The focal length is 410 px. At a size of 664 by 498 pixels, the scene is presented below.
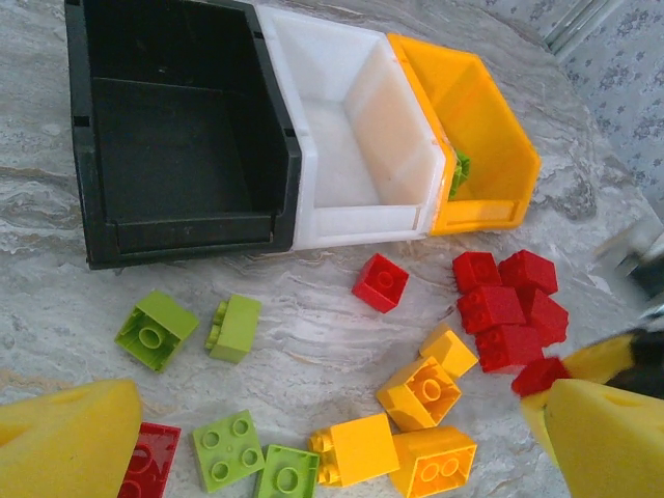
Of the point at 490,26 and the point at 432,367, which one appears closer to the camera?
the point at 432,367

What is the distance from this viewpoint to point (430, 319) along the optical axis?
0.334 metres

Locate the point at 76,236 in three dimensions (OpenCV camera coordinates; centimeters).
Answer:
(-16.1, -0.8, 25.0)

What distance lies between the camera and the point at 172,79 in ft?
1.065

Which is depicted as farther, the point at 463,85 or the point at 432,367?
the point at 463,85

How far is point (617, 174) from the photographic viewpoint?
2.004ft

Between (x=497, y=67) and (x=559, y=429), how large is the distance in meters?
0.636

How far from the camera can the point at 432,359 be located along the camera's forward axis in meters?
0.267

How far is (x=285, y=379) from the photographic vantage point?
26.3cm

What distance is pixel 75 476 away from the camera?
0.238 ft

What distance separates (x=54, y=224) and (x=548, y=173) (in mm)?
532

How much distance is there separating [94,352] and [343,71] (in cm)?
30.4

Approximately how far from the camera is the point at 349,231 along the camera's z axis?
0.970 ft

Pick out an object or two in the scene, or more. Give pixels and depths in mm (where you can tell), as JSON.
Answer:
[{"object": "green lego", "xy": [460, 171]}, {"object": "white bin", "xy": [353, 135], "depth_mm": 397}, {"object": "orange-yellow bin", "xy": [482, 145], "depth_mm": 421}, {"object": "black bin", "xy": [176, 135], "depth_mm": 312}]

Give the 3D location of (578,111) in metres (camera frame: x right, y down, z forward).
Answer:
(0.394, -0.226, 0.658)

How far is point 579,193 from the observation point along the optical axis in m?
0.534

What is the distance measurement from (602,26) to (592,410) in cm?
89.6

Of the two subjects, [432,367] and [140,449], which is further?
[432,367]
